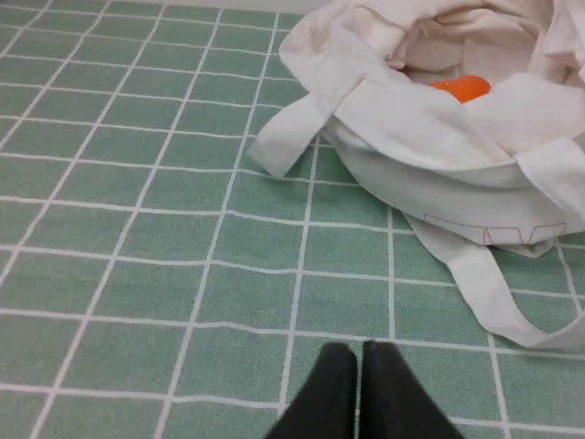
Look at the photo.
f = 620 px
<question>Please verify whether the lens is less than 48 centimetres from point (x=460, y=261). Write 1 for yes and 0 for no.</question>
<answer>1</answer>
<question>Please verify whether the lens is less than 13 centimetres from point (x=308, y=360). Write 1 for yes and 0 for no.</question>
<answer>0</answer>
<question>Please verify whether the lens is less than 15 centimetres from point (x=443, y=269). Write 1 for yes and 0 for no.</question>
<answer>0</answer>
